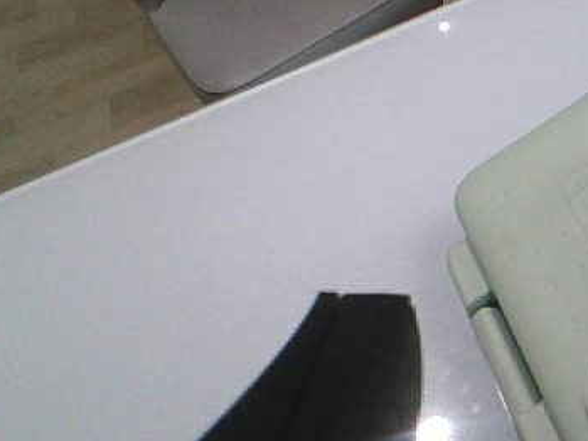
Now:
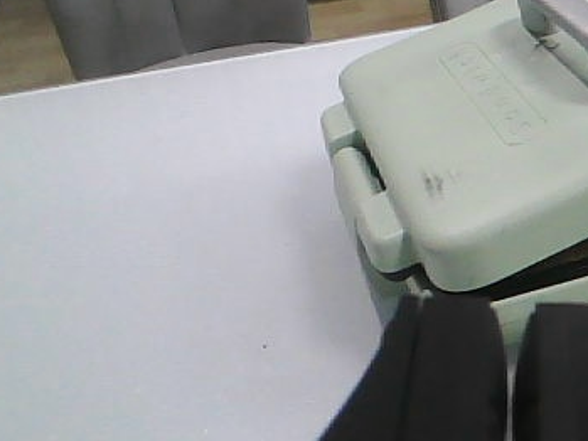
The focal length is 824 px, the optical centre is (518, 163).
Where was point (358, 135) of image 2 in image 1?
[492, 296]
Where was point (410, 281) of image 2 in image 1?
out of view
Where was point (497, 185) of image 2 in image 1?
out of view
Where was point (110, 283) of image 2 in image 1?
hidden
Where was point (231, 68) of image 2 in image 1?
[312, 81]
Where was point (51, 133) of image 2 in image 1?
[160, 209]
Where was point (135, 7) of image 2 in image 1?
out of view
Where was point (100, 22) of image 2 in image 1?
out of view
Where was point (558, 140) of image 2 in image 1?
out of view
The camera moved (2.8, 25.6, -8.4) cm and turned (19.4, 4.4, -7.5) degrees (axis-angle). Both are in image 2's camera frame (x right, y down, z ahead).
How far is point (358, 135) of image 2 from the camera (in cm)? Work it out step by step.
Same point in image 1: (492, 296)
Lens distortion: small
Corrected for the turn = (492, 296) rotated by (-19.4, -4.4, 7.5) degrees = (381, 603)
Shift in y = 603 - 135 = 468 px
Pixels from centre = 603 - 163 = 440 px
Depth = (focal length * move down - pixels from centre * move ahead) / shift = (824 * 25.6 - 440 * (-8.4)) / 468 = (21094.4 - (-3696)) / 468 = 24790.4 / 468 = 53.0 cm
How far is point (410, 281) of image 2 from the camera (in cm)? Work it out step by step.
Same point in image 1: out of view, so can't triangulate
Estimated depth ≈ 44.3 cm
